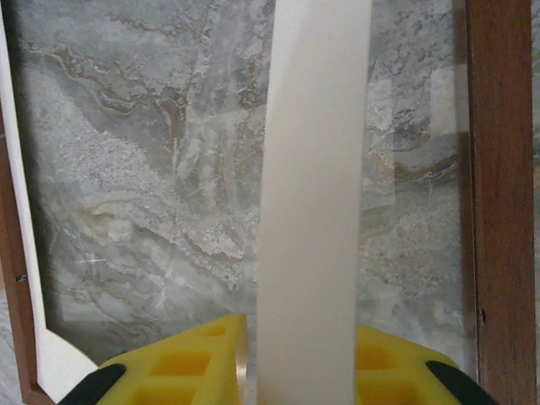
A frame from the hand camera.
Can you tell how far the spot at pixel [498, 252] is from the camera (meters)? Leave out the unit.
0.118

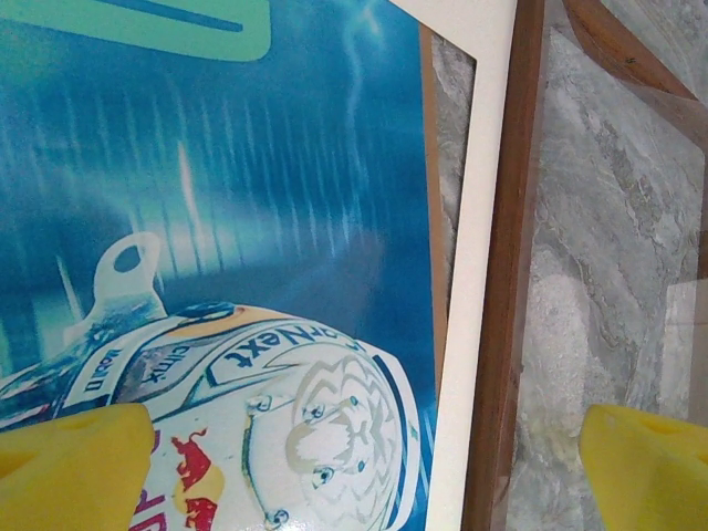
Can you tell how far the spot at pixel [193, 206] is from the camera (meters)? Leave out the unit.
0.138

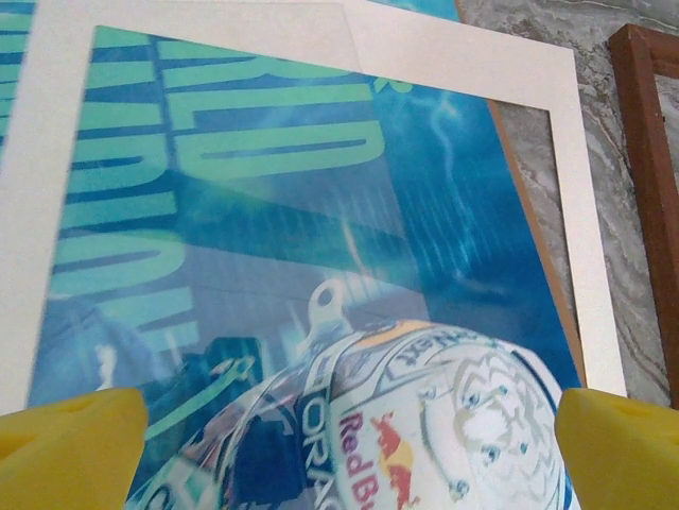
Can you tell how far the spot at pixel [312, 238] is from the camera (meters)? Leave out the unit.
0.198

